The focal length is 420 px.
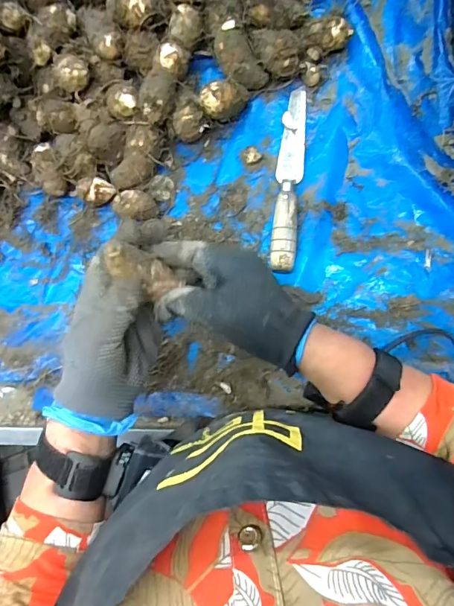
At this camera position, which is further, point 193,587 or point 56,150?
point 56,150

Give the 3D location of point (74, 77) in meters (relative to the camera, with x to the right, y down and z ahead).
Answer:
(-0.161, -0.239, 0.449)

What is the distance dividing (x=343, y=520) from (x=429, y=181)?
1.190 feet

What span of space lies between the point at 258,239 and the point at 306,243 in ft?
0.173

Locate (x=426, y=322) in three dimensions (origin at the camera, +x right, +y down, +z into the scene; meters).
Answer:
(0.211, 0.021, 0.448)

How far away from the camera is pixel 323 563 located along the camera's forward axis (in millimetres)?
201

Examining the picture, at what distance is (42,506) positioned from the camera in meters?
0.320

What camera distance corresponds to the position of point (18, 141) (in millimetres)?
490

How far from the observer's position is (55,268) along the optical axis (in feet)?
1.629

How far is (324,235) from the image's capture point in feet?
1.513

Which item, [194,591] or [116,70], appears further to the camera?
[116,70]

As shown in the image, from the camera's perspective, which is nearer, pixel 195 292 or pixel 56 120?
pixel 195 292

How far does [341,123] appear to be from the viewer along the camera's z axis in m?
0.467

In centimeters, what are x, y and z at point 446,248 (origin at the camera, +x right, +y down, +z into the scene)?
(23.4, -5.8, 45.3)

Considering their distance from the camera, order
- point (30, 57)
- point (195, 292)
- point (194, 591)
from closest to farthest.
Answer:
1. point (194, 591)
2. point (195, 292)
3. point (30, 57)

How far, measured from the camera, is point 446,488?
227 mm

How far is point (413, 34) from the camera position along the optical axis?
1.532 ft

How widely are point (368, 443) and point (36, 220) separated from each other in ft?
1.431

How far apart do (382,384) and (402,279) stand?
7.25 inches

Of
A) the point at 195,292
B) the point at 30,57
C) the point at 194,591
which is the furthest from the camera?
the point at 30,57

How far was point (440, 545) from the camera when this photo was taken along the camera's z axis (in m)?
0.192

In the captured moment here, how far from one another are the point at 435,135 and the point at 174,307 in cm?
34.9

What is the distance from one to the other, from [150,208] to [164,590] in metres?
0.362
